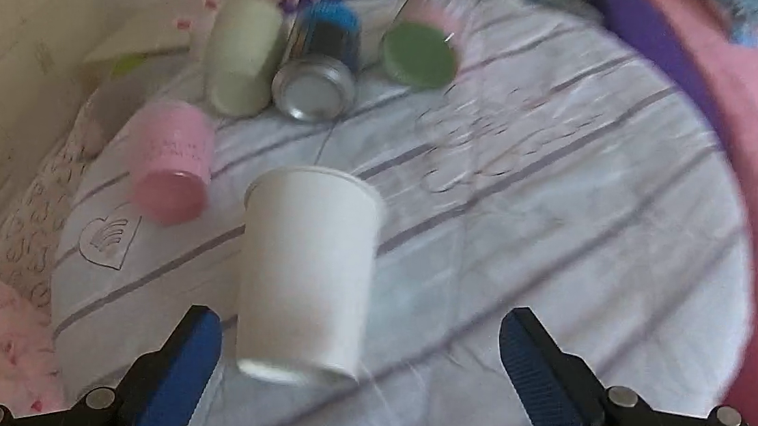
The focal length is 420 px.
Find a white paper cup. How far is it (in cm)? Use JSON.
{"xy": [308, 272], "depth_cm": 17.7}
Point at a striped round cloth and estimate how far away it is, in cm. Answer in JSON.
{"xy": [538, 254], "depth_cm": 21.8}
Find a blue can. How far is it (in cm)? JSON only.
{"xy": [319, 70], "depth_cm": 29.7}
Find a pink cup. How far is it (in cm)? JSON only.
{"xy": [171, 171], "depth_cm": 25.6}
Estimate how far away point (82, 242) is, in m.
0.29
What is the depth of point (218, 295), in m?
0.24
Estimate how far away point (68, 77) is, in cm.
163.6
